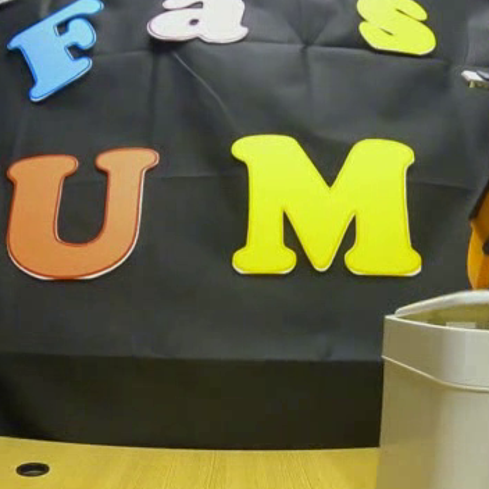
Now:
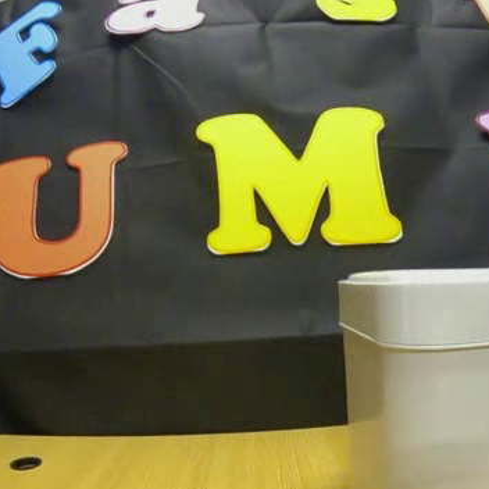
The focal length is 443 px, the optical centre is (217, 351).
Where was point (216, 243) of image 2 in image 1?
[240, 262]
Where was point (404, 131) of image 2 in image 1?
[432, 167]
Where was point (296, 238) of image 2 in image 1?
[320, 264]
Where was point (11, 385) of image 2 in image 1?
[15, 386]
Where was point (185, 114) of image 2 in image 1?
[221, 129]
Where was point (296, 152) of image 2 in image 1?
[328, 178]
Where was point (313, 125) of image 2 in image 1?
[346, 153]
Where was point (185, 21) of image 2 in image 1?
[228, 34]
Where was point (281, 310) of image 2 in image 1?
[300, 333]
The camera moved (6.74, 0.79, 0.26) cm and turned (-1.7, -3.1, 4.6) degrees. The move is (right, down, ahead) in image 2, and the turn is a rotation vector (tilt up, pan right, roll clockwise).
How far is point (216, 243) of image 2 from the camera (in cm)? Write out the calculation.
In image 1: (240, 262)
Lens distortion: too large to triangulate
Depth by eye ≈ 72.4 cm
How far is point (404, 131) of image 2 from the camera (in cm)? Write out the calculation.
In image 1: (432, 167)
Lens distortion: too large to triangulate
Depth by eye ≈ 65.4 cm
